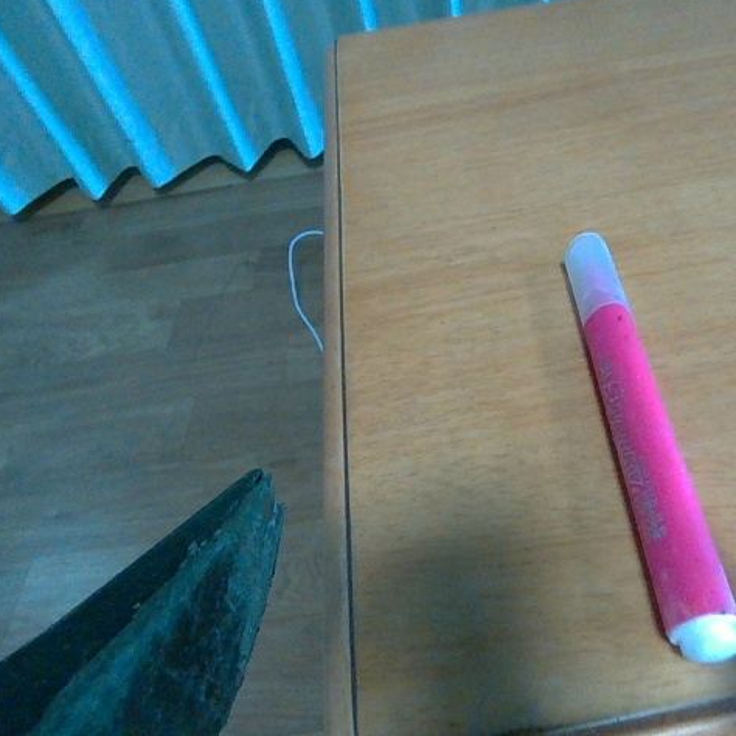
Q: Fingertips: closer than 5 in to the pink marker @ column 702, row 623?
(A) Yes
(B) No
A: (A)
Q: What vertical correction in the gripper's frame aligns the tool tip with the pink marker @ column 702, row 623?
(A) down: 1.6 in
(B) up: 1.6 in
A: (A)
